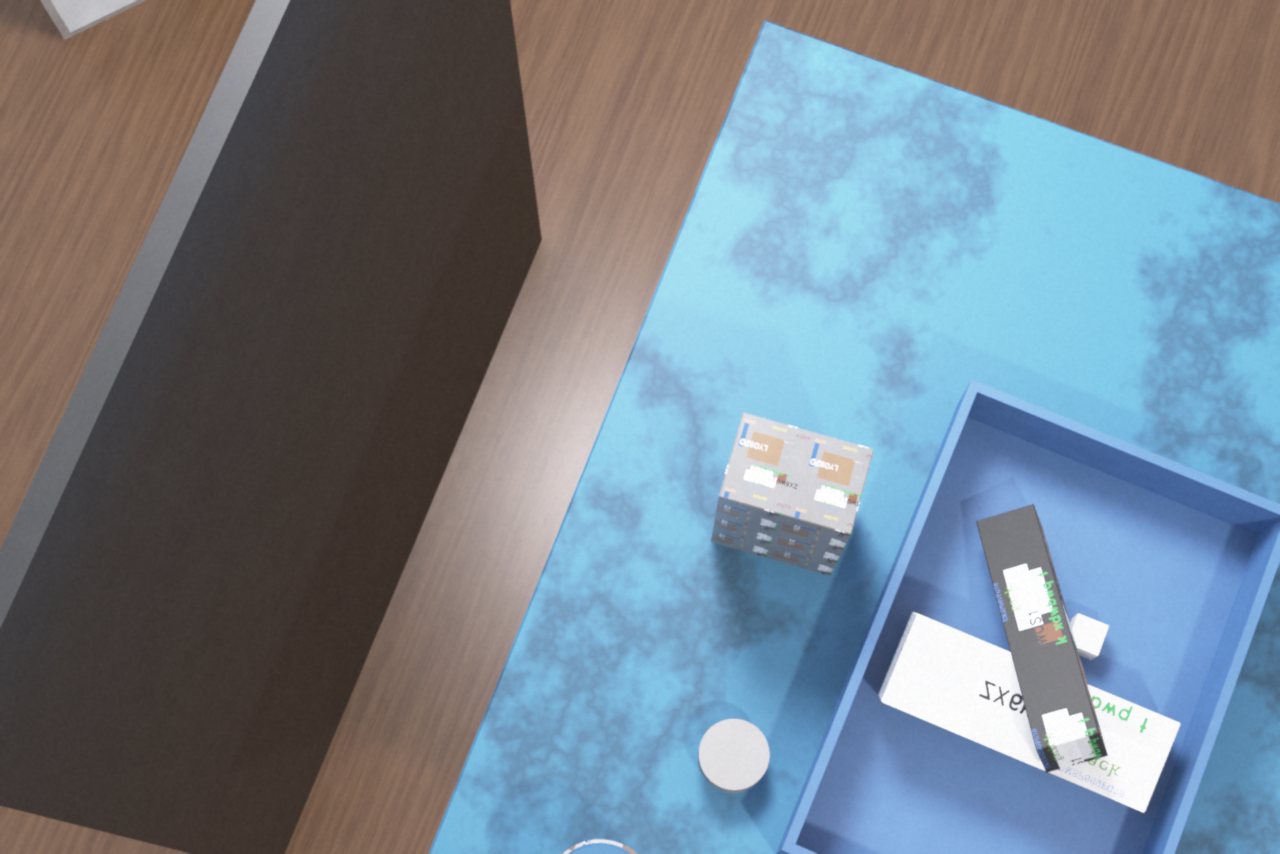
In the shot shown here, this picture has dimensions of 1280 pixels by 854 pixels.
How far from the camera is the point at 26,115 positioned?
2672 millimetres

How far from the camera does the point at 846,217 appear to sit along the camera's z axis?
1751mm

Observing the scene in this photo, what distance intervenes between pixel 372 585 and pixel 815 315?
2.697 ft

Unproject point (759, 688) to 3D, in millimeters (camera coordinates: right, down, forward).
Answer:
(91, 200, 1659)

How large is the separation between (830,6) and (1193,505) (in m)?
1.197

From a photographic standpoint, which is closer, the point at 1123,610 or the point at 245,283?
the point at 245,283

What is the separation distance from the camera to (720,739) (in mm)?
1619

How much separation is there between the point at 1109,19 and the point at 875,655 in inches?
51.58

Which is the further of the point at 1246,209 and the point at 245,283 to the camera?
the point at 1246,209

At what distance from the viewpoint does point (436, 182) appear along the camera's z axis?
1960 mm

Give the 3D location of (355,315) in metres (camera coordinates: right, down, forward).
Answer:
(-0.242, -0.095, 1.844)

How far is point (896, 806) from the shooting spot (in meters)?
1.635

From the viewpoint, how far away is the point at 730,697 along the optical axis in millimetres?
1657

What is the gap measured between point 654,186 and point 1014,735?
1.219 meters

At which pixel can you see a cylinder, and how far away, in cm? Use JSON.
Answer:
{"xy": [733, 755], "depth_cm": 161.7}

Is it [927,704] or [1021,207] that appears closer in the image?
[927,704]

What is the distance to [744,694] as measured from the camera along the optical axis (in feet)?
5.439

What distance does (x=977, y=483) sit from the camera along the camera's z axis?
5.560 ft
